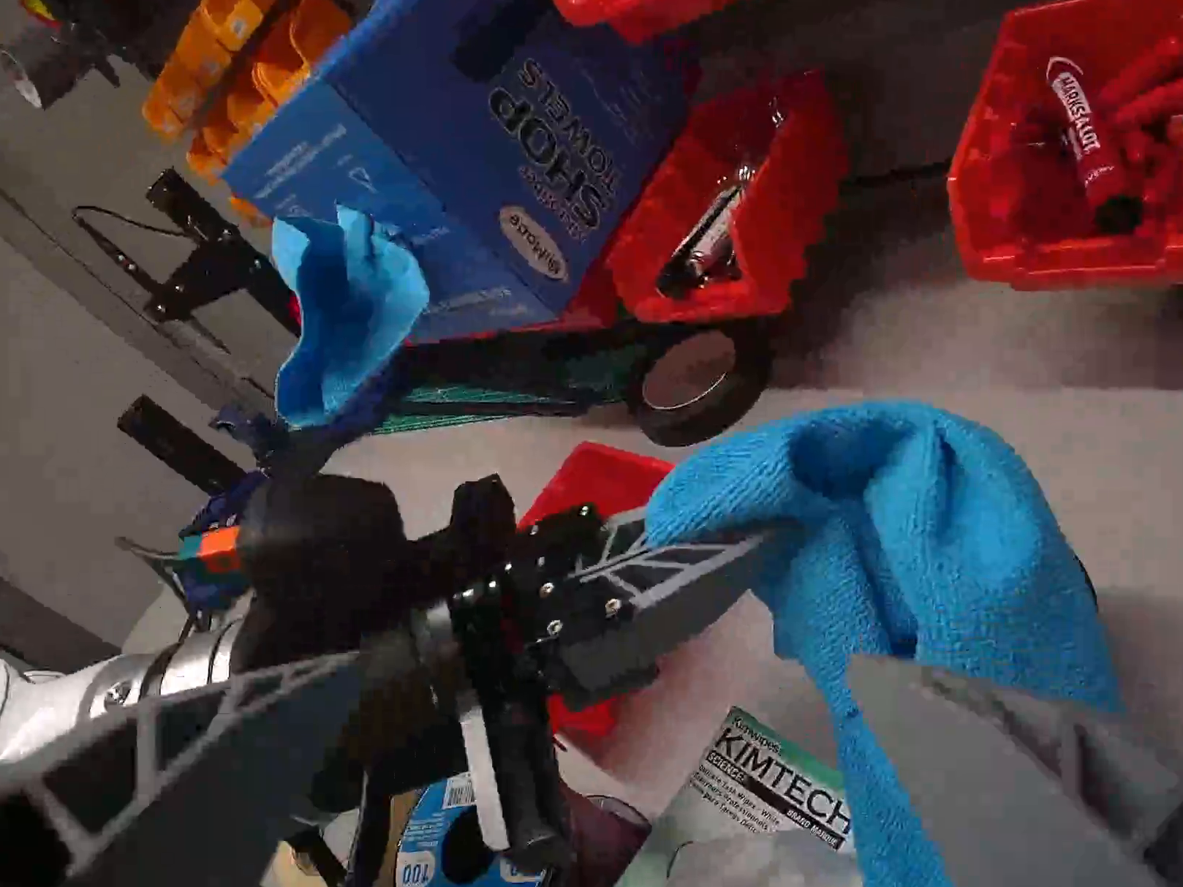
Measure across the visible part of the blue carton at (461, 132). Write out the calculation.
True size ≈ 18.1 cm
Endpoints: (345, 37), (601, 248)
Size in pixels = √((601 - 345)² + (248 - 37)²) = 332 px
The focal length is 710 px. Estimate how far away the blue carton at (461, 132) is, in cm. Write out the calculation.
Depth = focal length · true size / size in pixels = 710 · 18.1 / 332 = 38.7 cm
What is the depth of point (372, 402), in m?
0.871
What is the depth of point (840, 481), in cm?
19.6
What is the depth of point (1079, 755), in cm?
6.8
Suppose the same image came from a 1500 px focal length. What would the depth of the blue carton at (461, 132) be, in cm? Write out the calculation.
Depth = focal length · true size / size in pixels = 1500 · 18.1 / 332 = 81.8 cm
